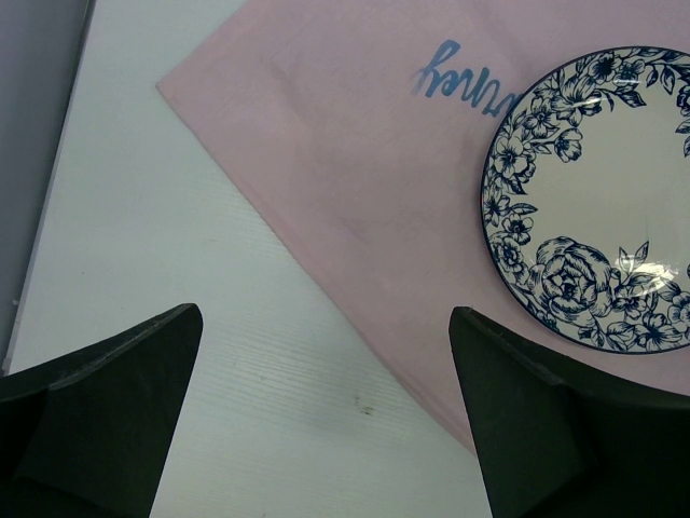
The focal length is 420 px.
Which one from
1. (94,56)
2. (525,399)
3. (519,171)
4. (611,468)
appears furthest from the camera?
(94,56)

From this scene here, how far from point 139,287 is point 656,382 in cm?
39.9

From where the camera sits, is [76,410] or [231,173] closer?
[76,410]

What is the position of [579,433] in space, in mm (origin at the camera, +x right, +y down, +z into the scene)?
(39, 28, 69)

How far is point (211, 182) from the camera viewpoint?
12.85 inches

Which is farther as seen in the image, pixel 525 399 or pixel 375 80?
pixel 375 80

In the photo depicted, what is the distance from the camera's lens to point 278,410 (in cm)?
32.5

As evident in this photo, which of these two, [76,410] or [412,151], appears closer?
[76,410]

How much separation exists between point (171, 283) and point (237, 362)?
3.16 inches

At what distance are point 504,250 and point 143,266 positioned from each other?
0.274m

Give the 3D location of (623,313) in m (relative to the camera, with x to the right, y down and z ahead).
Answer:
(0.208, 0.035, 0.306)

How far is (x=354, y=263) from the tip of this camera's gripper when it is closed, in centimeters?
17.2

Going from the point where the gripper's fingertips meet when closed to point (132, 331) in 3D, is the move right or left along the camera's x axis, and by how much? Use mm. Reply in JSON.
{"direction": "left", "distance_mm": 51}

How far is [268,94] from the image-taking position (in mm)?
323

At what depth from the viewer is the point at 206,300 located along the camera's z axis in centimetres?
32.7

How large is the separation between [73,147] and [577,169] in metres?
0.390

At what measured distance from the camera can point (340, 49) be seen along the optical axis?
0.320 metres

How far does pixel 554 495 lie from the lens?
78 millimetres

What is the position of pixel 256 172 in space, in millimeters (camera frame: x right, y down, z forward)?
(-65, -72, 323)

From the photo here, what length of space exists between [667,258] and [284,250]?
285 mm

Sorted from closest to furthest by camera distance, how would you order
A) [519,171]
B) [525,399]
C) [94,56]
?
[525,399] → [519,171] → [94,56]

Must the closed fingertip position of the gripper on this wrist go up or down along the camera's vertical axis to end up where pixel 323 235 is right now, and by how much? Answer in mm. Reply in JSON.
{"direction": "up", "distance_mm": 40}

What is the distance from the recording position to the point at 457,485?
0.319 m

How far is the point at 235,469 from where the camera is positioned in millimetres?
327

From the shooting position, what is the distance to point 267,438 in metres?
0.325

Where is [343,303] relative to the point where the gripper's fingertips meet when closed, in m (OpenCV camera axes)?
(0.008, 0.012, 0.171)

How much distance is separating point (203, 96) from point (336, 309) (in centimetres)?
19.5
